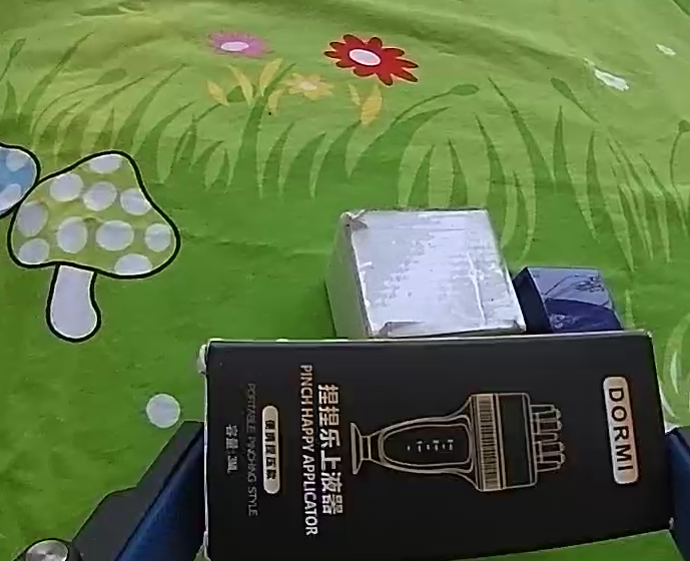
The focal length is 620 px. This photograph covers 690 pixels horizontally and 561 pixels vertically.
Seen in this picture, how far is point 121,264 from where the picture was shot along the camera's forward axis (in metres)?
0.18

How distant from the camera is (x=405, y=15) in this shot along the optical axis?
0.912 feet

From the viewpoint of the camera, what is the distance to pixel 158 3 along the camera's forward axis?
0.853ft

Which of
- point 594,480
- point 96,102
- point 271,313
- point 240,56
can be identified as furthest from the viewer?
point 240,56

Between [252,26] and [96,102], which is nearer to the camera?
[96,102]

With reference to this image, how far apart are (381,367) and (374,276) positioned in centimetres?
5.8

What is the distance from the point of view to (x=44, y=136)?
204 mm

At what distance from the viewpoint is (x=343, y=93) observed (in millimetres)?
244

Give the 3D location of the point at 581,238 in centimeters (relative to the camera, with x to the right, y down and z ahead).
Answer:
(8.9, -1.6, 22.1)

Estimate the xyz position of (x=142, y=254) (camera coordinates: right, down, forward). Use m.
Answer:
(-0.064, -0.008, 0.189)

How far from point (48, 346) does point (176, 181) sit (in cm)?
7.1

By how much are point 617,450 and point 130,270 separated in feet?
0.48

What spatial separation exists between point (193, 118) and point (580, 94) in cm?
17.8

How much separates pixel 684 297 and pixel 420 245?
0.12 m

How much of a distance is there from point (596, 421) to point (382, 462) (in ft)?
0.12

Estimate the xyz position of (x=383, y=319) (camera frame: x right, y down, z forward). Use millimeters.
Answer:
(9, 9, 152)

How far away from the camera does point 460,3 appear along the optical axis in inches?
11.75

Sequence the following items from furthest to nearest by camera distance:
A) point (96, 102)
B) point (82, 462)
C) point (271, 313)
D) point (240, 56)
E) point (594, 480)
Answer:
point (240, 56) > point (96, 102) > point (271, 313) > point (82, 462) > point (594, 480)

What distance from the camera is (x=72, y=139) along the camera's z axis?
20.6cm

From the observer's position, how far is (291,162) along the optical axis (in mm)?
219

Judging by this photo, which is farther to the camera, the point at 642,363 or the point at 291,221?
the point at 291,221

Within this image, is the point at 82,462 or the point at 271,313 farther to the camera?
the point at 271,313

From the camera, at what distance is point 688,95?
294 millimetres
